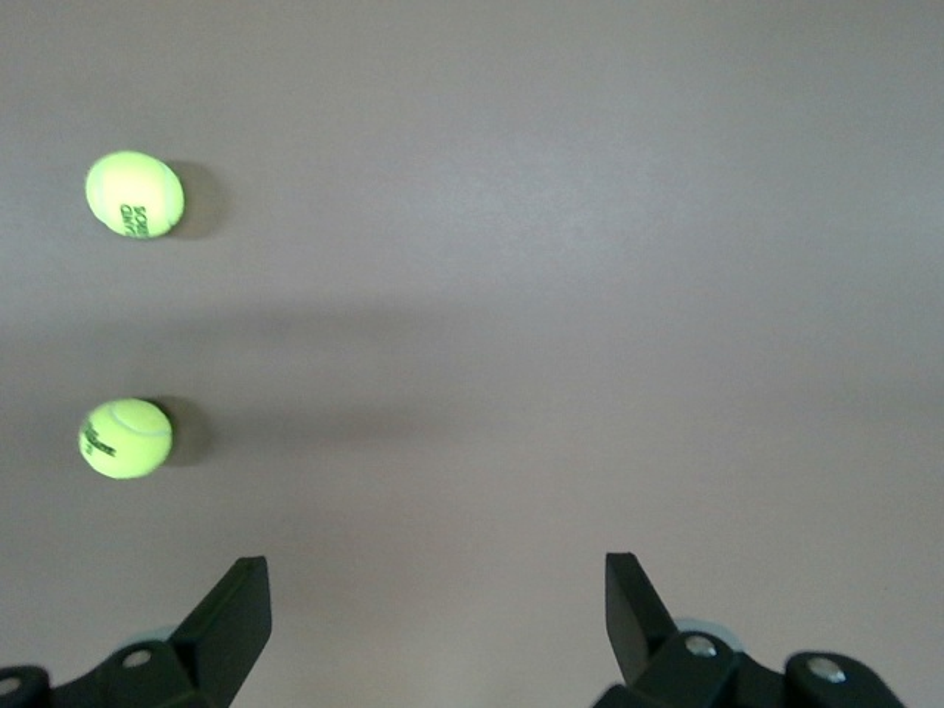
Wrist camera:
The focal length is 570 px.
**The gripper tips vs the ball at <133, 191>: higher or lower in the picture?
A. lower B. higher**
A. lower

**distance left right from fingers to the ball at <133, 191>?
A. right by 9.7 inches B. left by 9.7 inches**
B. left by 9.7 inches

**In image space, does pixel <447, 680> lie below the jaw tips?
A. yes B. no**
A. yes

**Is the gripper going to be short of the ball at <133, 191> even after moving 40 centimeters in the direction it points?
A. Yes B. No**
B. No

